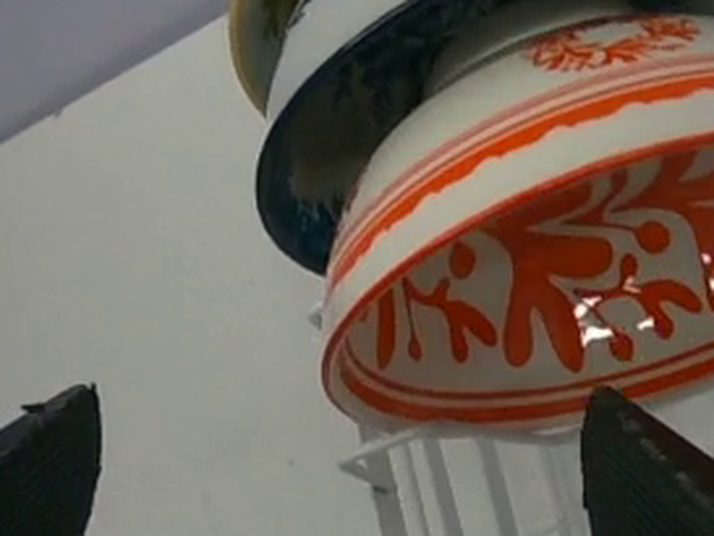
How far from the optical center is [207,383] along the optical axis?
596mm

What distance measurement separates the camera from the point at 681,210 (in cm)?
22.7

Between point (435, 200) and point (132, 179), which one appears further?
point (132, 179)

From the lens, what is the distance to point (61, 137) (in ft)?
2.404

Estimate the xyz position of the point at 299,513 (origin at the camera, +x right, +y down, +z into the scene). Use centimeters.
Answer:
(-3.0, 13.0, 53.7)

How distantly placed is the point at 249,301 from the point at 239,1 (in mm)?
404

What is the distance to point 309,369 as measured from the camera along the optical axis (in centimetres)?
56.1

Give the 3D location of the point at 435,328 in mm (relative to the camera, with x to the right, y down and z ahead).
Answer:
(18, 13, 226)

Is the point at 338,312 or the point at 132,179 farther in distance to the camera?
the point at 132,179

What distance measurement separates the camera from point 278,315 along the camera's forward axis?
0.584m

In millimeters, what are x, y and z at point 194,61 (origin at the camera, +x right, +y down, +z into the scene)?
(-107, -137, 681)

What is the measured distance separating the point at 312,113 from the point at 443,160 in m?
0.041

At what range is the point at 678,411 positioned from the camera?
0.446 meters

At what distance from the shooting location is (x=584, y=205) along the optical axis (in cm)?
23.1

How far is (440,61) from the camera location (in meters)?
0.178

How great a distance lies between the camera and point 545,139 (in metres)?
0.146

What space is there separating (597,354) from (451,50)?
0.092 metres

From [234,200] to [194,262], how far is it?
0.149ft

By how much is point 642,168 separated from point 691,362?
0.046 m

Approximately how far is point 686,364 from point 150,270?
46.5 cm
